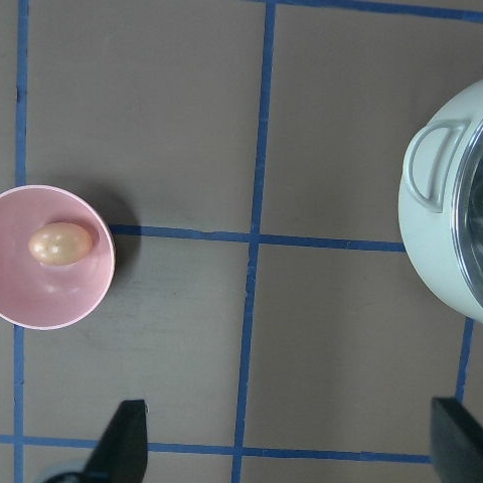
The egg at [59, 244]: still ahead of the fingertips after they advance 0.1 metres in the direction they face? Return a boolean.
True
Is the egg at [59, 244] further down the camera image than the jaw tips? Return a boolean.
False.
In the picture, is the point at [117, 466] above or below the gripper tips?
The point at [117, 466] appears below the gripper tips in the picture.
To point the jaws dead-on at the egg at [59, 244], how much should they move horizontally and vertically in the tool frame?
Move 19.3 centimetres left and 2.7 centimetres up.
